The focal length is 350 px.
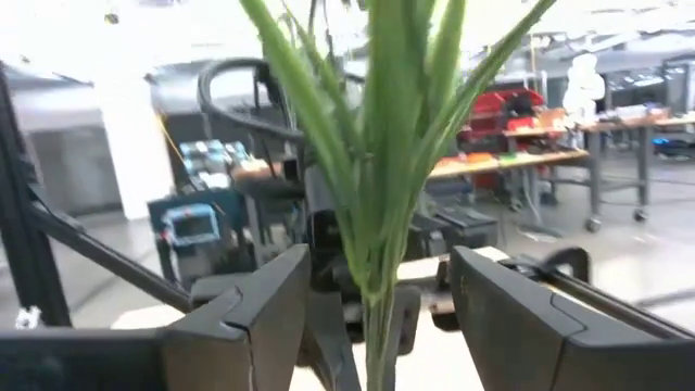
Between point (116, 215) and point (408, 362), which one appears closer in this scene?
point (408, 362)

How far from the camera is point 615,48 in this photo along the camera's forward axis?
177.64 inches

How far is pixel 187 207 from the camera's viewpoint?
2304 mm

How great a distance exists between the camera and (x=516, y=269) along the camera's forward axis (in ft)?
1.934

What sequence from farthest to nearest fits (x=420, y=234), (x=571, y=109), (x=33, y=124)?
(x=33, y=124)
(x=571, y=109)
(x=420, y=234)

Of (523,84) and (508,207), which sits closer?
(508,207)

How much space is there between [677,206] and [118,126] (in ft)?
20.764

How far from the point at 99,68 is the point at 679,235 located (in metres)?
6.189

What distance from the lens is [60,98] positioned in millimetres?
4223

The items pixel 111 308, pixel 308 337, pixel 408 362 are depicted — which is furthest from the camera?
pixel 111 308

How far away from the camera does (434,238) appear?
2152 millimetres

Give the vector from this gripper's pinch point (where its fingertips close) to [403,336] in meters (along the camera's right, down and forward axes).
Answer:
(0.021, 0.063, 0.097)

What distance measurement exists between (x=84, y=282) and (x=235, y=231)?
2143 millimetres

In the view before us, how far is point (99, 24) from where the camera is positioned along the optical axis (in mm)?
3883

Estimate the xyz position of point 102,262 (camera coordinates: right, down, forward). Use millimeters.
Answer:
(-321, 84, 453)

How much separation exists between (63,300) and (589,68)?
12.274ft

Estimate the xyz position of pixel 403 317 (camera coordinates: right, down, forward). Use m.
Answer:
(0.031, 0.068, 0.198)

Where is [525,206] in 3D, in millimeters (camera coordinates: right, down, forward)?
(2024, 107, 4023)

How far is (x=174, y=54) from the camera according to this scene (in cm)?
440.5

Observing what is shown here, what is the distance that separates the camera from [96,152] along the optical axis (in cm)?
437.4

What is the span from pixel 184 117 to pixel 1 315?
256.1cm

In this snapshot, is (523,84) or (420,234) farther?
(523,84)

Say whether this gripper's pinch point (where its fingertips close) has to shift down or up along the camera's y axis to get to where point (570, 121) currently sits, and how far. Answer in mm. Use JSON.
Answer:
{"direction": "up", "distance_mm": 715}

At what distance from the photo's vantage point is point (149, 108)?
4426 millimetres

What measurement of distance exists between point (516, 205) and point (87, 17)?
5.317 meters

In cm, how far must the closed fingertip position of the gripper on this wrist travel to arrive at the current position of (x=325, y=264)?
10.5

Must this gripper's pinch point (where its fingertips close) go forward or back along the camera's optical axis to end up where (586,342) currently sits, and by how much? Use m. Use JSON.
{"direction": "back", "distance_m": 0.054}
